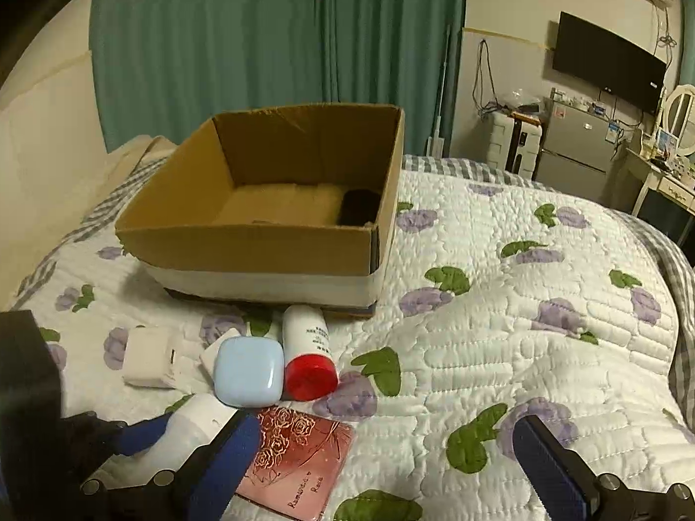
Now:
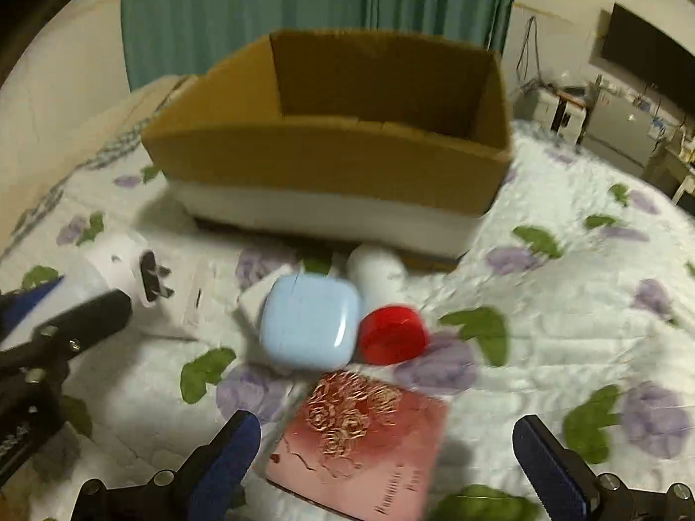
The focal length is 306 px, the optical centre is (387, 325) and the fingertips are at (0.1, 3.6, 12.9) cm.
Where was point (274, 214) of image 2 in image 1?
[222, 288]
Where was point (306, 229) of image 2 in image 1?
[248, 296]
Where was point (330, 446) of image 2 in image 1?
[261, 461]
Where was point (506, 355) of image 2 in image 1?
[400, 386]
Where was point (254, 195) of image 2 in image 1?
[205, 275]
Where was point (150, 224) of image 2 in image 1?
[131, 294]
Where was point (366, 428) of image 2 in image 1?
[286, 447]
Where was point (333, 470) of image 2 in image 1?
[261, 477]
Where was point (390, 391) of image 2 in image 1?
[306, 420]
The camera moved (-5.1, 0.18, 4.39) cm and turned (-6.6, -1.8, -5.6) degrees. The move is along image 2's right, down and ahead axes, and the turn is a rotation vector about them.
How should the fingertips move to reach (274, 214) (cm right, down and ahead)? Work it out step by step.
Match in image 1: (222, 288)
Lens distortion: too large to triangulate
Estimated depth ≈ 17.5 cm
Right of the camera ≈ -7.1 cm
Down from the camera ≈ -7.0 cm
From the fingertips = (right, down, depth) − fingertips = (-7.1, -7.0, 17.5) − (0.1, 3.6, 12.9) = (-7.2, -10.6, 4.6) cm
Would the fingertips close on that exact spot? no
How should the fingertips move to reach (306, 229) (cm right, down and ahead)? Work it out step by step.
Match in image 1: (248, 296)
Lens distortion: too large to triangulate
Estimated depth ≈ 18.5 cm
Right of the camera ≈ -5.2 cm
Down from the camera ≈ -6.2 cm
From the fingertips = (right, down, depth) − fingertips = (-5.2, -6.2, 18.5) − (0.1, 3.6, 12.9) = (-5.3, -9.8, 5.6) cm
Would the fingertips close on that exact spot? no
